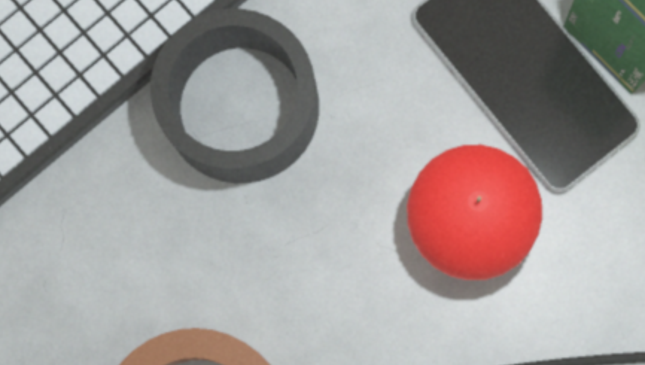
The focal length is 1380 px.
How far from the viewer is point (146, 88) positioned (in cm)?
87.5

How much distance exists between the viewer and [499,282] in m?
0.840

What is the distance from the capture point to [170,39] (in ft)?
2.722

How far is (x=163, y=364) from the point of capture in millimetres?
818

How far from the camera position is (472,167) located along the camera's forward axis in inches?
30.83

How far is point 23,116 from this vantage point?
85.8 cm

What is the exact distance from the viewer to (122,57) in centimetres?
86.2
